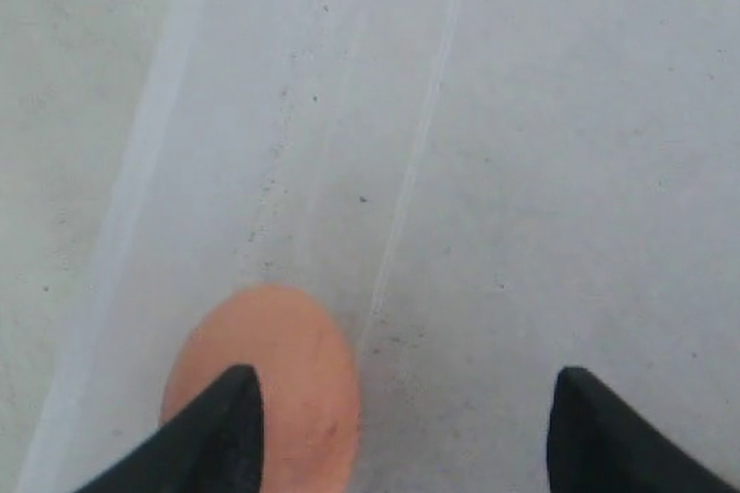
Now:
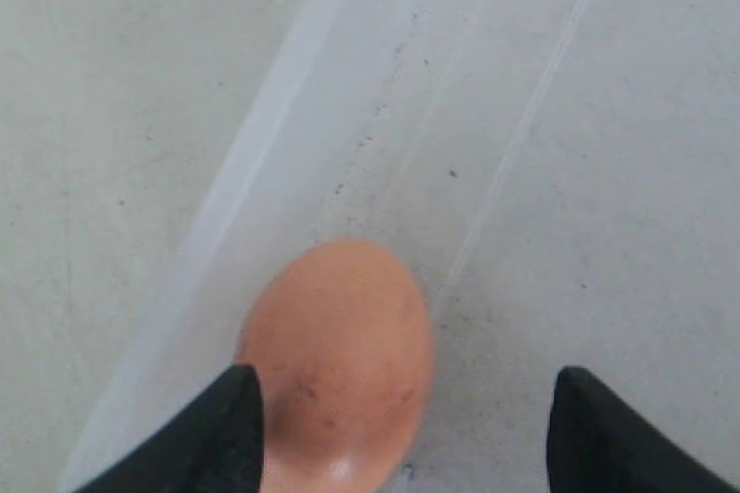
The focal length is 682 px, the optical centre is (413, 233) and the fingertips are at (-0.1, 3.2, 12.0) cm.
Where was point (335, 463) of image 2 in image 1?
out of view
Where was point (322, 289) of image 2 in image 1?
[248, 332]
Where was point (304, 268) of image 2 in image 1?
[228, 316]
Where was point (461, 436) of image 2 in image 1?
[411, 455]
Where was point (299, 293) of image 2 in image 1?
[225, 341]
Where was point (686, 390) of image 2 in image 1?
[622, 370]
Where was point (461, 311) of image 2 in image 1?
[390, 332]
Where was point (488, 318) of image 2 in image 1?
[418, 334]
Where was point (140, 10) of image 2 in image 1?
[37, 98]
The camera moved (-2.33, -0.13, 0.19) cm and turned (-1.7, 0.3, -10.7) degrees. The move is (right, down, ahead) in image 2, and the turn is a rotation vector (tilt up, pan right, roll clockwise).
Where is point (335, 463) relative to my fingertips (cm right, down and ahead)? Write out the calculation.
In image 1: out of view, so can't triangulate
Estimated depth ≈ 12.9 cm
Right of the camera = (x − centre x) × depth ÷ focal length = (335 − 413) × 12.9 ÷ 682 = -1.5 cm
Down from the camera = (y − centre y) × depth ÷ focal length = (463 − 233) × 12.9 ÷ 682 = 4.4 cm
Offset = (right, down, depth) − fingertips = (-1.5, 4.4, 12.9) − (-0.1, 3.2, 12.0) = (-1.4, 1.2, 0.9) cm
Would closing now pinch that exact spot? maybe
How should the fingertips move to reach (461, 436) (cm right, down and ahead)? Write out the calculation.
In image 1: (411, 455)
Lens distortion: small
With the camera's turn undone = (411, 455) rotated by (1.7, -0.3, 10.7) degrees = (369, 428)
Parallax in x = 369 − 461 = -92 px
Pixels from centre = 369 − 413 = -44 px
Depth = (focal length × move right − pixels from centre × move ahead) ÷ parallax = (682 × (-2.33) − (-44) × 0.19) ÷ (-92) = (-1589.06 − (-8.36)) ÷ (-92) = -1580.7 ÷ (-92) = 17.2 cm
Right of the camera = (x − centre x) × depth ÷ focal length = (461 − 413) × 17.2 ÷ 682 = 1.2 cm
Down from the camera = (y − centre y) × depth ÷ focal length = (436 − 233) × 17.2 ÷ 682 = 5.1 cm
Offset = (right, down, depth) − fingertips = (1.2, 5.1, 17.2) − (-0.1, 3.2, 12.0) = (1.3, 1.9, 5.2) cm
Would closing now pinch that exact spot? no
